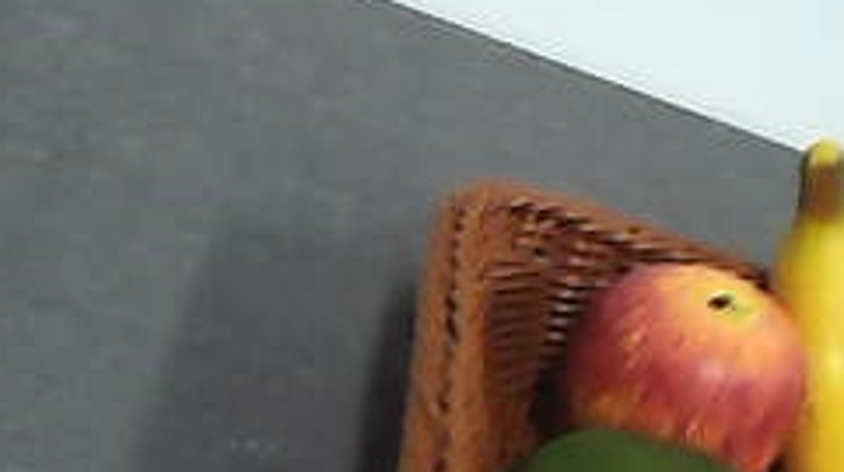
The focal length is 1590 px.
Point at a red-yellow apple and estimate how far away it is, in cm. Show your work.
Pixel: (688, 354)
Edge pixels: (581, 324), (801, 397)
Apparent size = sqrt((801 - 581)^2 + (397 - 324)^2) = 232 px
Real size ≈ 6.4 cm
Distance = focal length * real size / apparent size = 1590 * 6.4 / 232 = 43.9 cm
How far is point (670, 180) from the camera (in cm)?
72.0
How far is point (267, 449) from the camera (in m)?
0.445
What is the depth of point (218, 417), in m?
0.449
